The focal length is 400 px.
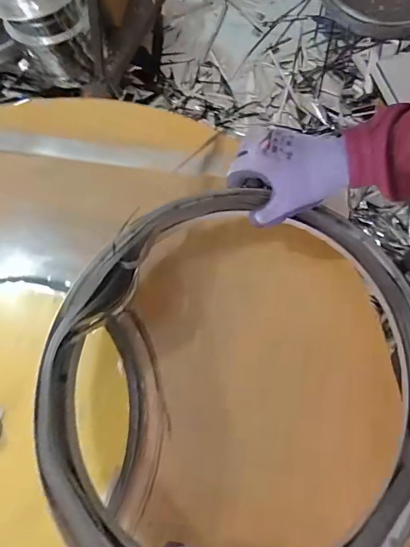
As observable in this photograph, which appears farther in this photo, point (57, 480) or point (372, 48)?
point (372, 48)

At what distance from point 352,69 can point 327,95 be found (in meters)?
0.17

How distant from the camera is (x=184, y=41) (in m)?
1.55

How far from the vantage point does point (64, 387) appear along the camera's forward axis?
0.42 m

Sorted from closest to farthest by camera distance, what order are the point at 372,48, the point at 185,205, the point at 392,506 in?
the point at 392,506, the point at 185,205, the point at 372,48

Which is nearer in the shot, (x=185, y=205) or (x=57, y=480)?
(x=57, y=480)

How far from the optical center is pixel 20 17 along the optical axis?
1080mm

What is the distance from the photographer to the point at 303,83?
140.0cm

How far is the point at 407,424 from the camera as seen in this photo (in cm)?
36.0

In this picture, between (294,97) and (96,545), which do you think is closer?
(96,545)

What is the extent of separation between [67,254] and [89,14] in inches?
40.97

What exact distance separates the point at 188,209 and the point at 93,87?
45.89 inches

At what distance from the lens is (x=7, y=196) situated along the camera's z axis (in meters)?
0.56

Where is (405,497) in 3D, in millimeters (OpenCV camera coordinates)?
(165, 173, 341)

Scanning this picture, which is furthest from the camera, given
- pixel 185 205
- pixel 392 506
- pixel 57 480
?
pixel 185 205

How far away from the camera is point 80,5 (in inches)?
45.11

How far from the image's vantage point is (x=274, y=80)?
1.42m

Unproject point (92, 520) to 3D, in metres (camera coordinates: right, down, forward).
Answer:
(-0.082, 0.184, 0.374)

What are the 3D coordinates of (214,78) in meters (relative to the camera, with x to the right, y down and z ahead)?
(0.042, -0.774, 1.430)

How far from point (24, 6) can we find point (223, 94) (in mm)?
686

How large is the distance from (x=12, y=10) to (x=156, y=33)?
60.1 cm

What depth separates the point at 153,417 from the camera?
0.46m

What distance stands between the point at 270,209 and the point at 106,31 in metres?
1.31
